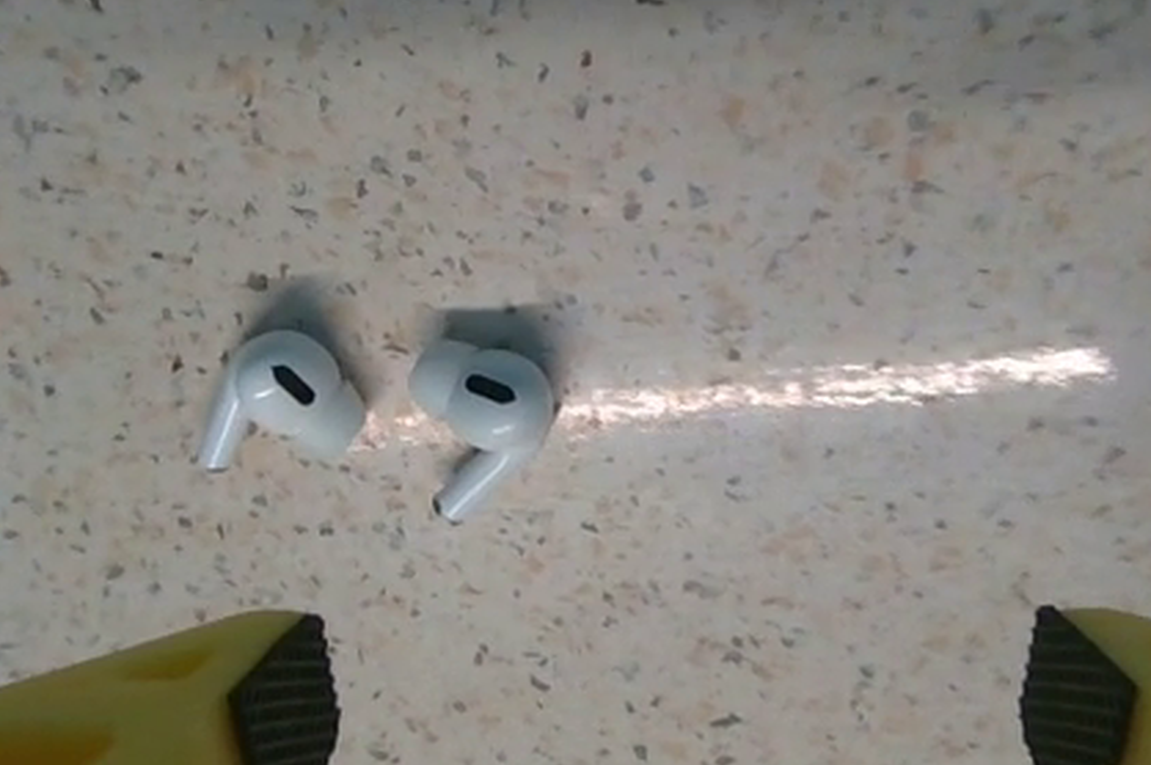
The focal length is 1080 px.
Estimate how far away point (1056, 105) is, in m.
0.145
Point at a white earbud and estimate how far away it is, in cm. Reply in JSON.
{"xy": [282, 383], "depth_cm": 16.2}
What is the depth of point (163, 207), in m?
0.170
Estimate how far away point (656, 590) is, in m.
0.182
